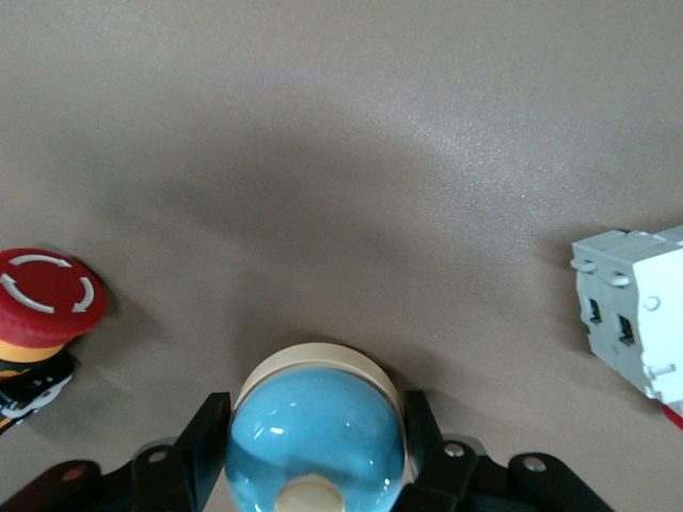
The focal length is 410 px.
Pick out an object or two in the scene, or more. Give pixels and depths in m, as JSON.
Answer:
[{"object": "shiny round blue bell", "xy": [316, 432], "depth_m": 0.120}]

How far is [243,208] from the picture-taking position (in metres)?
0.143

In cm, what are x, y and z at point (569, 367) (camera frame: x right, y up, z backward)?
(8.1, -4.0, -14.8)

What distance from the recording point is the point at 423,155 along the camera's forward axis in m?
0.136

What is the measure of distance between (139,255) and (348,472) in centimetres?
10.3

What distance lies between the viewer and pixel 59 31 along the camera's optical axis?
5.32 inches

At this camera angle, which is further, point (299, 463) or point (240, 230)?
point (240, 230)

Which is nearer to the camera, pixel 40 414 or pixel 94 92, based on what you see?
pixel 94 92

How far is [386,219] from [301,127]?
0.042 m

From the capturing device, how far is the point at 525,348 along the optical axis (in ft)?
0.483

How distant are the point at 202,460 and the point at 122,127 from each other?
0.112 metres

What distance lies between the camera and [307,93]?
0.134 meters

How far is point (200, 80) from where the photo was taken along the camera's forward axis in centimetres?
13.6

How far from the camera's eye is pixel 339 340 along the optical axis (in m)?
0.152

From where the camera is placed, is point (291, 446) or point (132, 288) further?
point (132, 288)

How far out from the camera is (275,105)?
0.446ft

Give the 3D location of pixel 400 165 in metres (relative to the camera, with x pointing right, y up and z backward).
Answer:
(0.019, 0.031, -0.137)

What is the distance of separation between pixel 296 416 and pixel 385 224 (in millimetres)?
68
